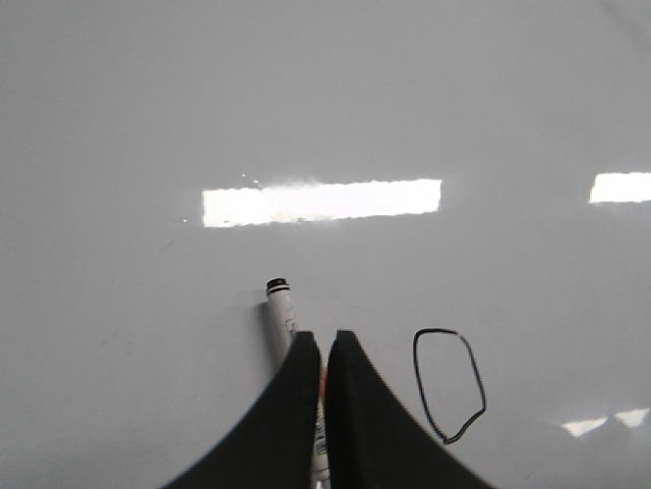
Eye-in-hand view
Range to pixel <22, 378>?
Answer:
10.8 inches
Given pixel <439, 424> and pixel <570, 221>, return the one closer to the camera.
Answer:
pixel <439, 424>
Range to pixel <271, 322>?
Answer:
12.6 inches
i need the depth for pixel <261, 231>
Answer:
13.7 inches
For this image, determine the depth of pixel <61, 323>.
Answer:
11.4 inches
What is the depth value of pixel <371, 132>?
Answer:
16.2 inches
